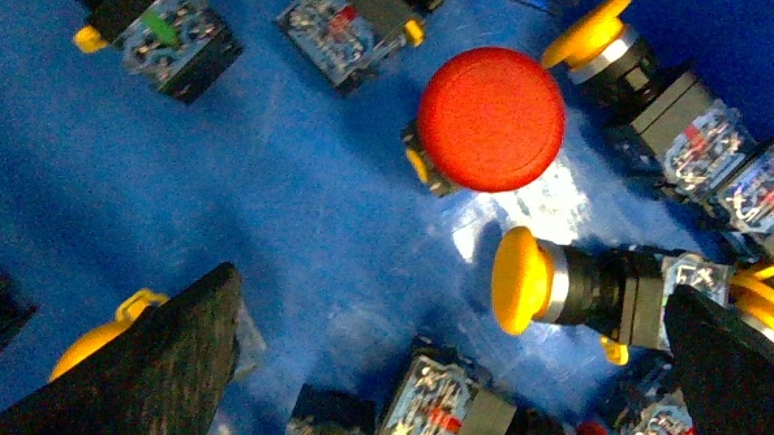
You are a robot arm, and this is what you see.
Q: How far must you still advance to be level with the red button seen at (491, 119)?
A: 1.7in.
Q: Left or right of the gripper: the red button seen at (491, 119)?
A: Right.
